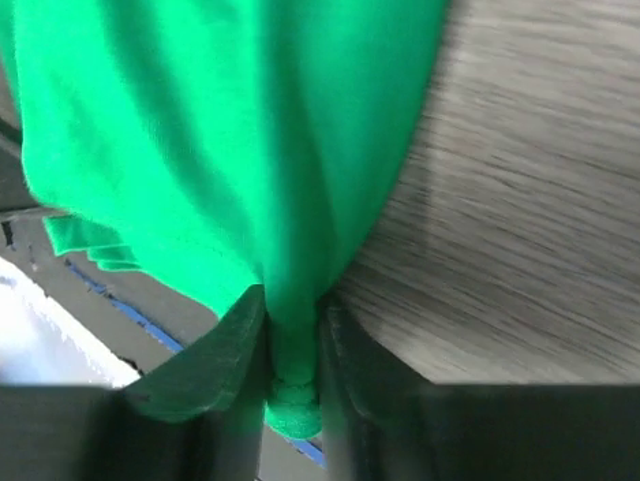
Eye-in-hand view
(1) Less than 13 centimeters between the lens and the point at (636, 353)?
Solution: yes
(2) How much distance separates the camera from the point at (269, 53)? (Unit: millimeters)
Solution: 113 millimeters
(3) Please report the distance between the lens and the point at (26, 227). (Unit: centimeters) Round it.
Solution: 29 centimeters
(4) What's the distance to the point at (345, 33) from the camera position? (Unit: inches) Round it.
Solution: 4 inches
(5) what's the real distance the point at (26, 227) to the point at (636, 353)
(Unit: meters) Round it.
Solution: 0.29 meters
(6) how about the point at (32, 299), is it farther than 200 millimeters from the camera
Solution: yes
